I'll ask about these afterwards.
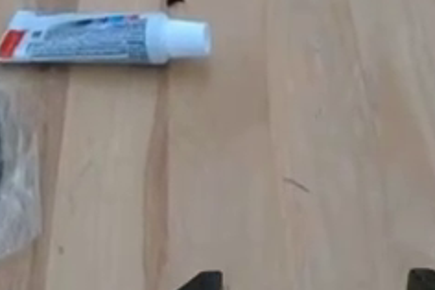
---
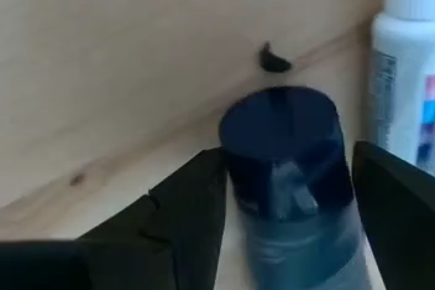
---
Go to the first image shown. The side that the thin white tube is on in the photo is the left.
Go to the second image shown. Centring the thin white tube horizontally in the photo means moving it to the left.
